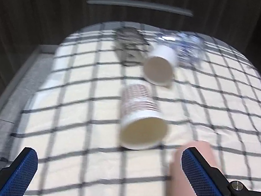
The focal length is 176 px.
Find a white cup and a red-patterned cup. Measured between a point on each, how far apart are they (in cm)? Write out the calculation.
White cup: pixel (160, 66), depth ≈ 32.3 cm
Red-patterned cup: pixel (140, 116), depth ≈ 21.8 cm
Offset across the image ≈ 10.2 cm
Depth offset = 32.3 − 21.8 = 10.5 cm
Distance = √(offset across the image² + depth offset²) = √(10.2² + 10.5²) = 14.6 cm
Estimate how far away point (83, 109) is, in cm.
31.0
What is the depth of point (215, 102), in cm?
32.4
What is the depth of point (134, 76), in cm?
36.9
